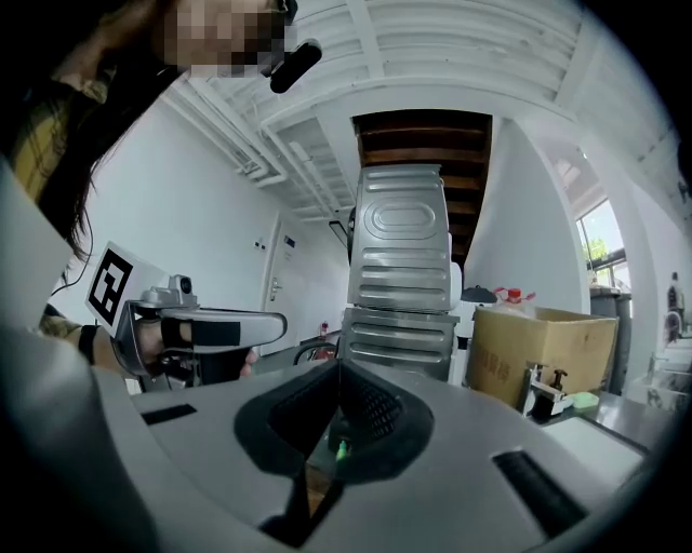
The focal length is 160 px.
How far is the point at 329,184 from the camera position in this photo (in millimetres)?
2191

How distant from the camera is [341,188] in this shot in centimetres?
227.1

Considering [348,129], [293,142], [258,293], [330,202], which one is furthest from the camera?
[330,202]

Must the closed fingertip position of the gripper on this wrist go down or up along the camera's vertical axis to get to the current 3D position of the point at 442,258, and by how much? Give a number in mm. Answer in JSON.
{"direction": "up", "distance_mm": 145}

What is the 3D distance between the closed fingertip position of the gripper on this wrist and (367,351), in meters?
0.650

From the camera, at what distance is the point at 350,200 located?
2.358 meters

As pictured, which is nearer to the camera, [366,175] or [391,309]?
[391,309]

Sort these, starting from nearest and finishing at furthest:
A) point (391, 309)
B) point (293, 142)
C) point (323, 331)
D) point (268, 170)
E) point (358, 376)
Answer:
point (358, 376) → point (391, 309) → point (293, 142) → point (268, 170) → point (323, 331)

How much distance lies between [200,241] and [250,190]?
895 millimetres

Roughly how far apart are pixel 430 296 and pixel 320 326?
3.123 metres

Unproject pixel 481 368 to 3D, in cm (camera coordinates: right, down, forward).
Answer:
(66.5, 43.6, 59.2)

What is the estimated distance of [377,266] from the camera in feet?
2.439

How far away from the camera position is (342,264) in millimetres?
4396

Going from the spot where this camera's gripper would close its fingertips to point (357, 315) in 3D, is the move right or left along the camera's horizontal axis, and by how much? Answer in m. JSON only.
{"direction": "right", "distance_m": 0.065}

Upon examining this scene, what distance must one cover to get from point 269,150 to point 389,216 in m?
1.552

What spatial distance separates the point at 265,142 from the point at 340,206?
131.9cm

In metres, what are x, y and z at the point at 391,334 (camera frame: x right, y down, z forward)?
(0.205, 0.239, 0.671)

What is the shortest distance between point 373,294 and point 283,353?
88.56 inches

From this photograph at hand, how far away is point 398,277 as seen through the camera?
0.708m

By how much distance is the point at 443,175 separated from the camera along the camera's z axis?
1352 mm

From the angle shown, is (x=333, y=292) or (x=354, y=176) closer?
(x=354, y=176)

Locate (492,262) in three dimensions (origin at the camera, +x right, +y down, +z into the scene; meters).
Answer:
(1.486, -0.163, 1.305)

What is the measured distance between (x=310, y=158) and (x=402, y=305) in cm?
172.0

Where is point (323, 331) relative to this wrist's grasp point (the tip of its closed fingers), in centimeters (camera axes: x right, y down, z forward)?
(-46.3, 112.2, 346.6)

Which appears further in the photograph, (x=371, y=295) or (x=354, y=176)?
(x=354, y=176)

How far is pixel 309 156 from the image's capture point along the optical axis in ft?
4.765

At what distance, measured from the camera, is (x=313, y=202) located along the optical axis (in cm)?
248.0
